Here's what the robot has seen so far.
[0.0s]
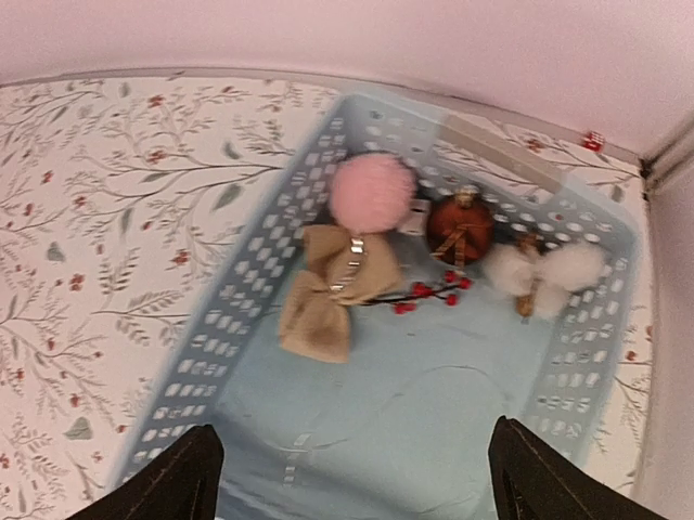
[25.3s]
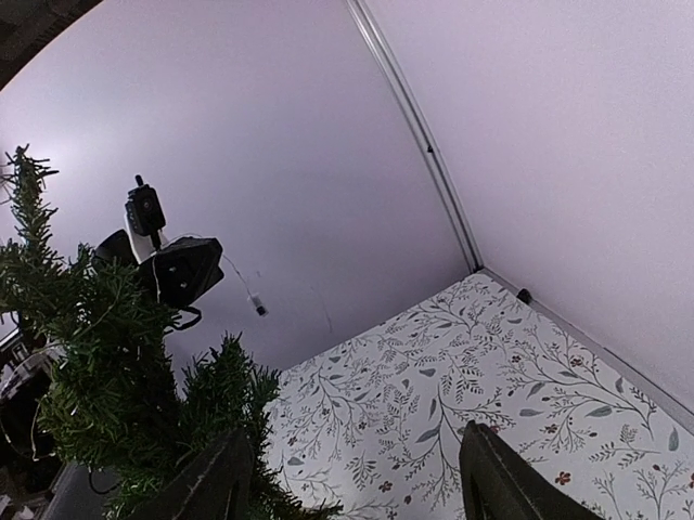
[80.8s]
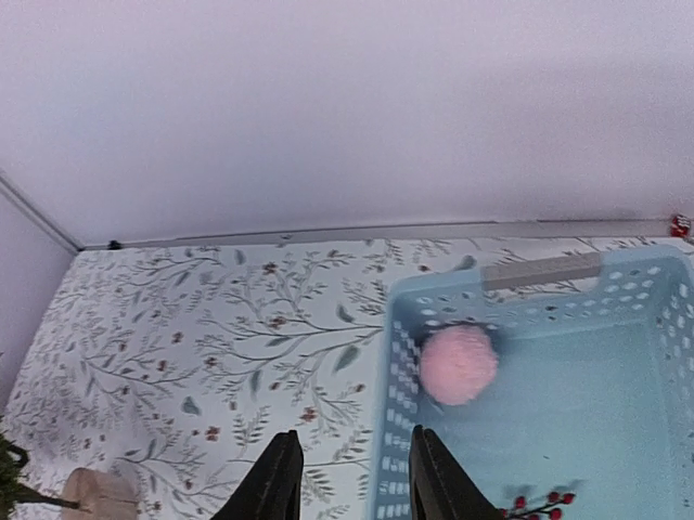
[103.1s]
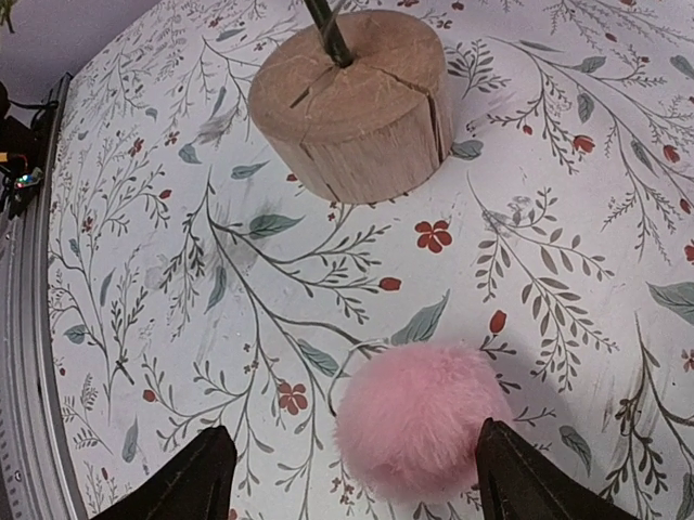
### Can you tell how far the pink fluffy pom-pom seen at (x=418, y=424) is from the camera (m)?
0.099

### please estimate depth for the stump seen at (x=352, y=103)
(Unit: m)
0.139

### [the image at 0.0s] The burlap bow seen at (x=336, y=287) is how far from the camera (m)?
0.234

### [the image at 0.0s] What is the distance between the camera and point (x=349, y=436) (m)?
0.221

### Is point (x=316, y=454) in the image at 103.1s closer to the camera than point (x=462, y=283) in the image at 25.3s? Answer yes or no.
yes

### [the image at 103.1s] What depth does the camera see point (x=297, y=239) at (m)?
0.183

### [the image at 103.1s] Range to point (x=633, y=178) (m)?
0.140

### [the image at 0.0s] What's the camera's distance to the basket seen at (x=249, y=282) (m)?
0.205

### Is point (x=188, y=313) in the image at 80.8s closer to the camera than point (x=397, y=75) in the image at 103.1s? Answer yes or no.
no

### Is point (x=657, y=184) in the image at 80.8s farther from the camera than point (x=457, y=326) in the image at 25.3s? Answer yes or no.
no

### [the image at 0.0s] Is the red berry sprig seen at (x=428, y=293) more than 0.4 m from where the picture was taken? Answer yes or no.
no

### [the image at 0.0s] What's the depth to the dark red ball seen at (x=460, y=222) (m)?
0.227

